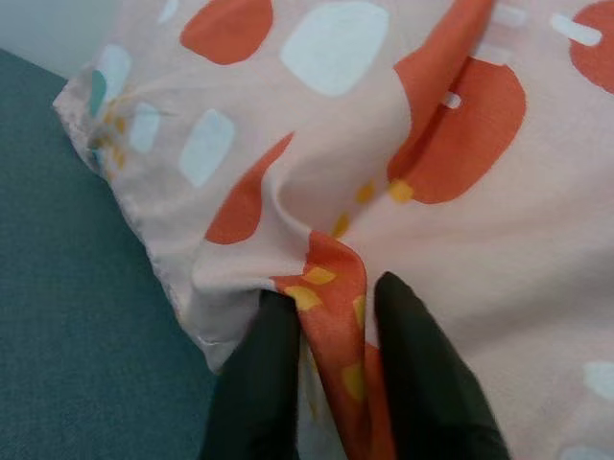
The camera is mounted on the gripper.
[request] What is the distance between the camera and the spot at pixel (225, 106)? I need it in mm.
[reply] 155 mm.
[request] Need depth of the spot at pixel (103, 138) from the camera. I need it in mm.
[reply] 240 mm.
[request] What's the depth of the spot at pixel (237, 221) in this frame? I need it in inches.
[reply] 4.4 in.
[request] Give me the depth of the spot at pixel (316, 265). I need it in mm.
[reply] 102 mm.
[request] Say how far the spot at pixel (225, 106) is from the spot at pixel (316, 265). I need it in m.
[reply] 0.086 m.
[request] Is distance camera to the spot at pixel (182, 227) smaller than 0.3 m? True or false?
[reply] True.
